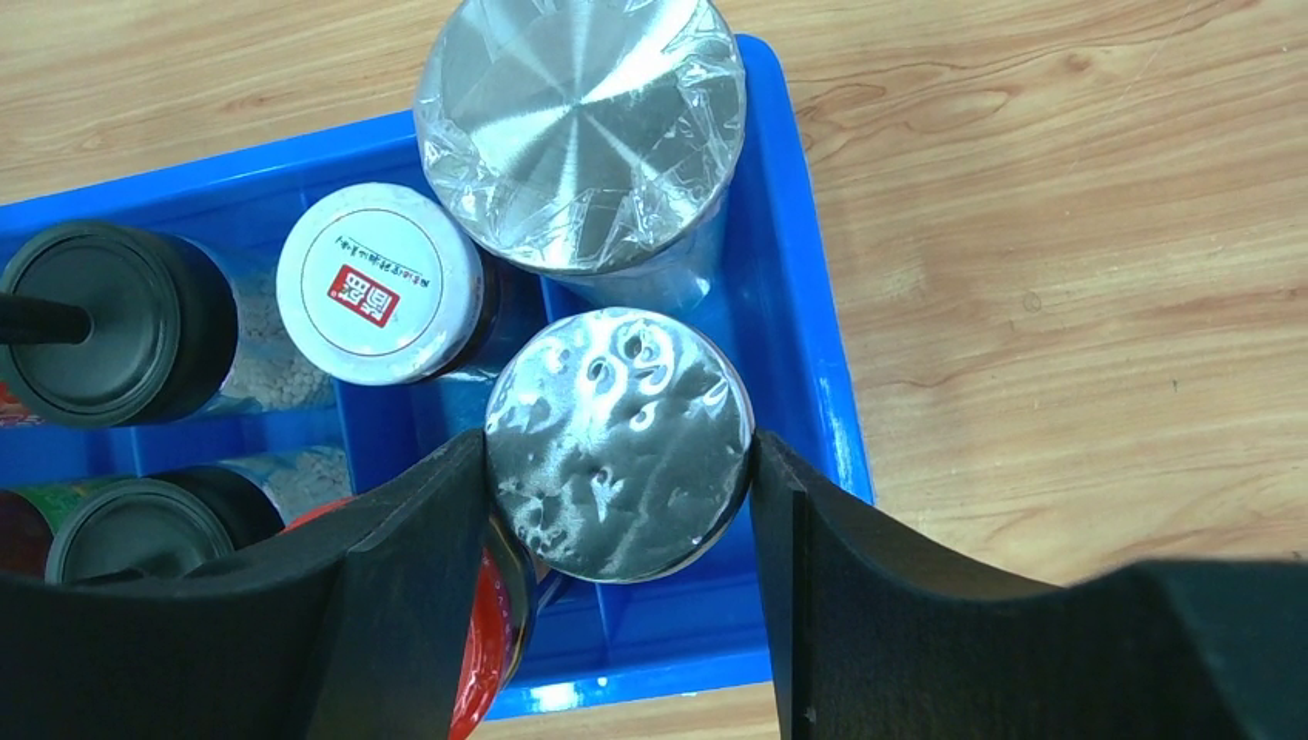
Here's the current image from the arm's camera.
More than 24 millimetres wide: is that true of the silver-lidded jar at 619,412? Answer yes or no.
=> Yes.
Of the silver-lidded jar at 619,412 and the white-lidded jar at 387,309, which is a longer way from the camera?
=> white-lidded jar
